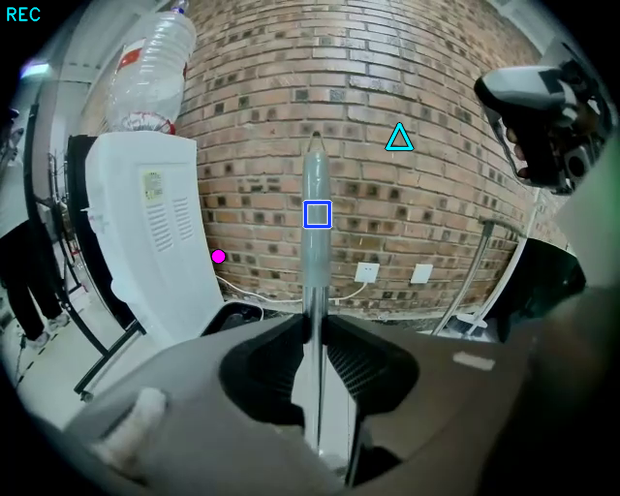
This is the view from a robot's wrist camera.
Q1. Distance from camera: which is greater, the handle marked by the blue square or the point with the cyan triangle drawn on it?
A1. The point with the cyan triangle drawn on it.

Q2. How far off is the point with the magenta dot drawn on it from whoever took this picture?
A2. Approximately 61.3 cm.

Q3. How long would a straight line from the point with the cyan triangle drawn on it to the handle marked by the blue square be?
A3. Approximately 50.5 cm.

